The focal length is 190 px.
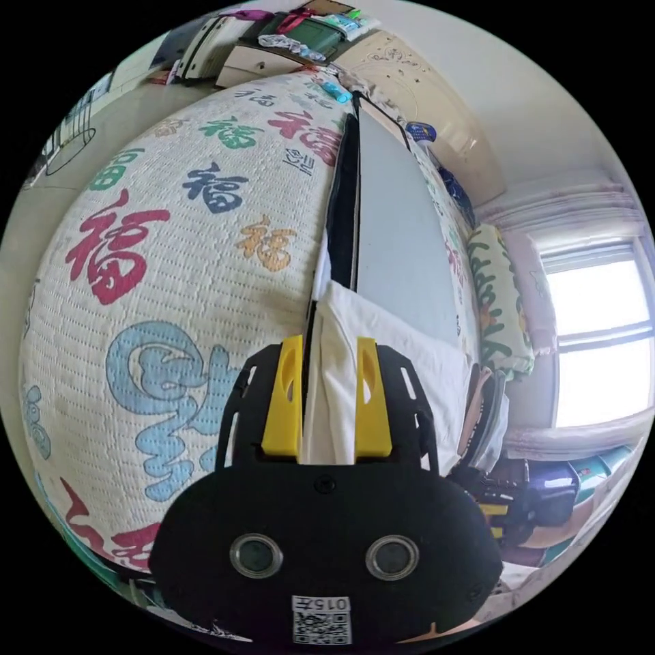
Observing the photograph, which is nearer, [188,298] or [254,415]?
[254,415]

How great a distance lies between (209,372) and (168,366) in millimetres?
37

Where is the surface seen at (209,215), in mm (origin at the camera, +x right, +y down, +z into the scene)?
(-124, -123, 153)

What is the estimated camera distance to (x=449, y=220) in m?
0.774

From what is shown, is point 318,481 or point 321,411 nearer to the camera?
point 318,481

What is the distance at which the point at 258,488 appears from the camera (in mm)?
44

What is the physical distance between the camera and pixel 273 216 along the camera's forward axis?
0.197 m

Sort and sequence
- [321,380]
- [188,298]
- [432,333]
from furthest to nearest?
[432,333]
[321,380]
[188,298]

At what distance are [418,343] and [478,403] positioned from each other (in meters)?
0.565

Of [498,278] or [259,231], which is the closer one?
[259,231]

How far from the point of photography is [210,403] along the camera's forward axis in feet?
0.481

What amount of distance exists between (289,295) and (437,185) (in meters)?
1.227

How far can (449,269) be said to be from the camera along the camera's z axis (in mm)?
555

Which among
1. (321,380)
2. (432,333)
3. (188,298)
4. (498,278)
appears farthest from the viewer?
(498,278)

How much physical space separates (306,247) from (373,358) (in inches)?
7.02

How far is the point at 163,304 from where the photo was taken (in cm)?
12.7

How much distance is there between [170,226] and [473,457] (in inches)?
36.89

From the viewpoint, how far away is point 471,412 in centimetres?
55.7

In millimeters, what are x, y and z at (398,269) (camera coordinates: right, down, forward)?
(125, -119, 326)

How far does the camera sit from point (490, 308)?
79.7 cm

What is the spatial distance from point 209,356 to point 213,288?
0.062 meters

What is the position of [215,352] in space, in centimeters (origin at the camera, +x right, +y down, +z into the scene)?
(-10.2, 1.5, 15.5)

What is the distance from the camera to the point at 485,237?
86.0 centimetres
